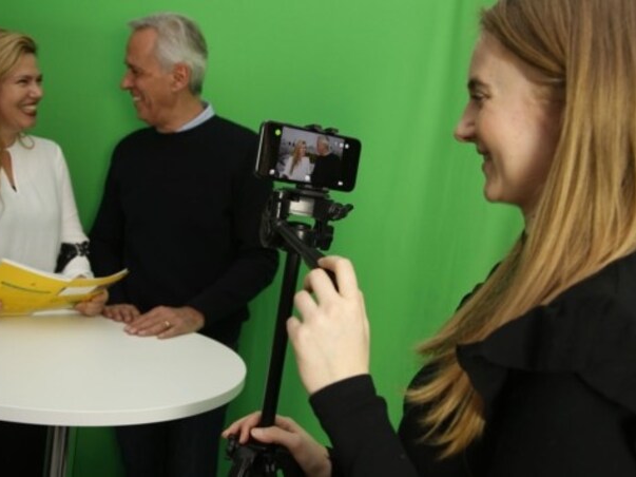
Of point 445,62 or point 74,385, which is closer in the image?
point 74,385

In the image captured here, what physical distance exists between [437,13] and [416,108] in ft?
0.98

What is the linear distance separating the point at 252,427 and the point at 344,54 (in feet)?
5.18

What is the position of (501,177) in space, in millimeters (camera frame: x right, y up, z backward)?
(216, 71, -911)

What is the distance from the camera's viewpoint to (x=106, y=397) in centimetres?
130

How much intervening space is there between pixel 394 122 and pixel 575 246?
1.69 metres

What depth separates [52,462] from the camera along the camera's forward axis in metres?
1.59

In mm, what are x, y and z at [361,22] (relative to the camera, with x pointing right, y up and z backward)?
(135, 674, -2397)

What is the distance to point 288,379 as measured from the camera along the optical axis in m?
2.59

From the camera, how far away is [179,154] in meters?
2.27

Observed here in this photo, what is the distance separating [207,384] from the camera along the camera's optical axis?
1.45m

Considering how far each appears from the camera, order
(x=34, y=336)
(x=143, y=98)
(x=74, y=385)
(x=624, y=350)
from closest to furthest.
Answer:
(x=624, y=350)
(x=74, y=385)
(x=34, y=336)
(x=143, y=98)

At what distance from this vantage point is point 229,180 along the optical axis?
88.3 inches

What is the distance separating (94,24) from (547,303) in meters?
1.94

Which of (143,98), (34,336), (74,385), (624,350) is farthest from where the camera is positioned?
(143,98)

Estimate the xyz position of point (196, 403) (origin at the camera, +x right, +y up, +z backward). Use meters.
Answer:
(-0.21, -0.29, -1.34)

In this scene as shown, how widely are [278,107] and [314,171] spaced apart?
4.03 feet

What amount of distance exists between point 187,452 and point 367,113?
118 cm

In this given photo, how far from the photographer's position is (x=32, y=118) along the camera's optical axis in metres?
2.09

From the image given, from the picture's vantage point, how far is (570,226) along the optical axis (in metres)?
0.81

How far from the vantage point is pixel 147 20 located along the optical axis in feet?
7.33

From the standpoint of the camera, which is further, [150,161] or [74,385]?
[150,161]

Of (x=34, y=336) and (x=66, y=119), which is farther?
(x=66, y=119)
